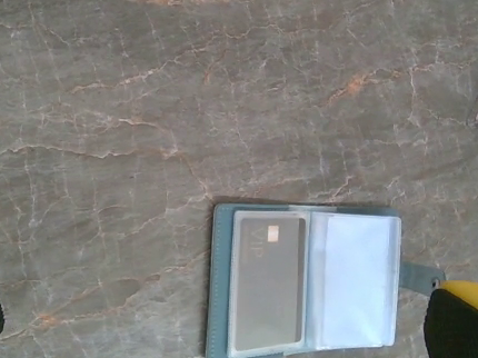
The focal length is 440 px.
how long is the plain grey card actually, not in the image
(Unit: mm)
94 mm
